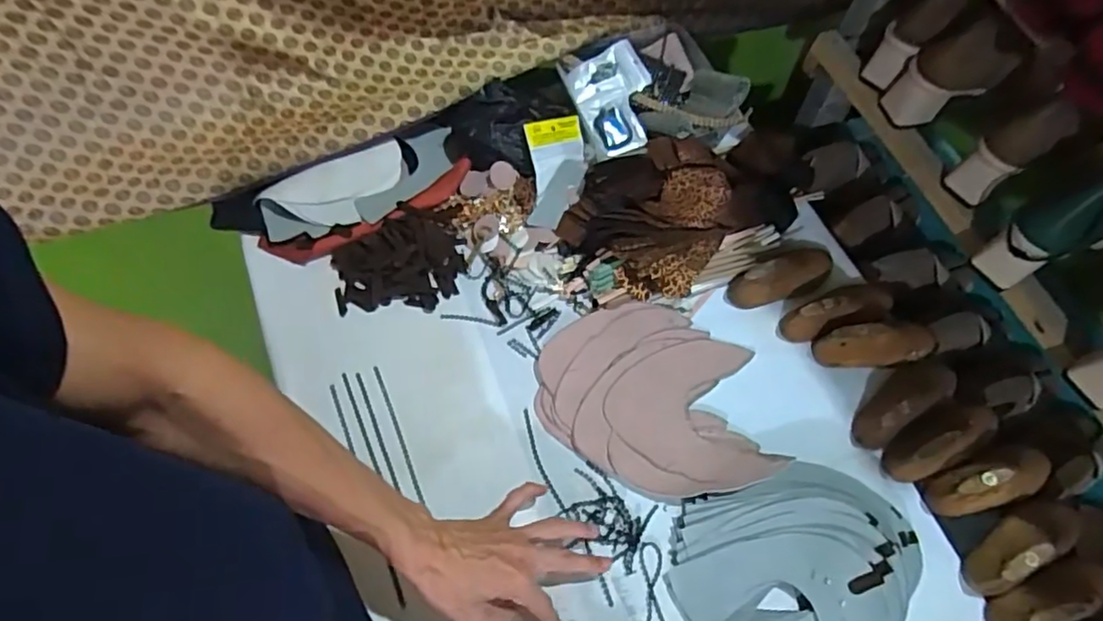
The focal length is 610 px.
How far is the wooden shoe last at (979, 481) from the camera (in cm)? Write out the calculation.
Endpoints: (925, 503), (1050, 460)
Actual span ≈ 13.2 cm
Apparent span = √((1050 - 925)² + (503 - 460)²) = 132 px
Distance = focal length · actual span / apparent span = 610 · 13.2 / 132 = 61.0 cm
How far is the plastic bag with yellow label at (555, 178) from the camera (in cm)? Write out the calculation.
Endpoints: (551, 118), (555, 228)
Actual span ≈ 13.7 cm
Apparent span = √((555 - 551)² + (228 - 118)²) = 110 px
Distance = focal length · actual span / apparent span = 610 · 13.7 / 110 = 76.0 cm
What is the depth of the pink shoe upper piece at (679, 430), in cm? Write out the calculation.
Endpoints: (604, 410), (753, 356)
Actual span ≈ 17.0 cm
Apparent span = √((753 - 604)² + (410 - 356)²) = 158 px
Distance = focal length · actual span / apparent span = 610 · 17.0 / 158 = 65.6 cm
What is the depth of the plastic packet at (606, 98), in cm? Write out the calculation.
Endpoints: (596, 55), (639, 148)
Actual span ≈ 13.6 cm
Apparent span = √((639 - 596)² + (148 - 55)²) = 102 px
Distance = focal length · actual span / apparent span = 610 · 13.6 / 102 = 81.3 cm
